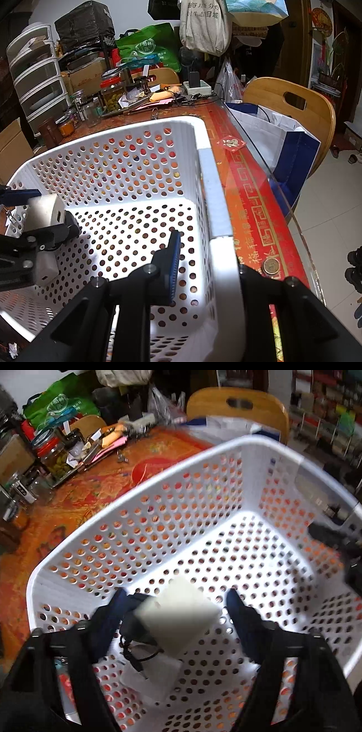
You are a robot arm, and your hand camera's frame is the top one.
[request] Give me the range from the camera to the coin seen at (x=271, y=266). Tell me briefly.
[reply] 0.160m.
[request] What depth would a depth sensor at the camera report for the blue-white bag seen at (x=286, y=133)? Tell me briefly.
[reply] The camera is 0.384m from the blue-white bag seen at (x=286, y=133).
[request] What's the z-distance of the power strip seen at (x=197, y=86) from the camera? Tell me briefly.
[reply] 0.617m.
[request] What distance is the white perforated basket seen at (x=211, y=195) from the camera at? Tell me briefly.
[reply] That's 0.094m.
